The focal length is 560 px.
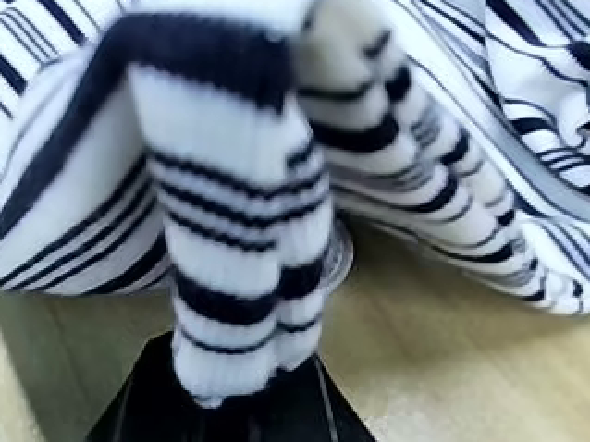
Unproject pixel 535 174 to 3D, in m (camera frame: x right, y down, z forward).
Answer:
(0.050, -0.009, 0.126)

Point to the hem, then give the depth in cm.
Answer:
[237,259], 5.6 cm

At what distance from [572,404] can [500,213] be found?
43 mm

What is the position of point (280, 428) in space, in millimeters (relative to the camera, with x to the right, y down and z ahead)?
(-2, 24, 62)

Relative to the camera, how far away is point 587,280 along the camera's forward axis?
0.368 ft

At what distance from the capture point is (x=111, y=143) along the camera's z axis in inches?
2.34

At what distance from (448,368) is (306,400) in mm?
47

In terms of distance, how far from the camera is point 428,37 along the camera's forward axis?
14.2 cm

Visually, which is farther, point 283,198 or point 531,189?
point 531,189

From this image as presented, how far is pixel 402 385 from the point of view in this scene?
101 mm

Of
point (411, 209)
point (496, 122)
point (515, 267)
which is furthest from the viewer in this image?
point (496, 122)

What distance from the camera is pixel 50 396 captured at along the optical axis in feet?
0.293

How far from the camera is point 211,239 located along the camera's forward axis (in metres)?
0.056

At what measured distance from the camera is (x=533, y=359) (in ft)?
0.354

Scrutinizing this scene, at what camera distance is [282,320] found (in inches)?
2.45

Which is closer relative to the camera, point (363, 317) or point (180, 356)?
point (180, 356)

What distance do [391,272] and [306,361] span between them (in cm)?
4.7

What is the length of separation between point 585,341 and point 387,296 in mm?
38
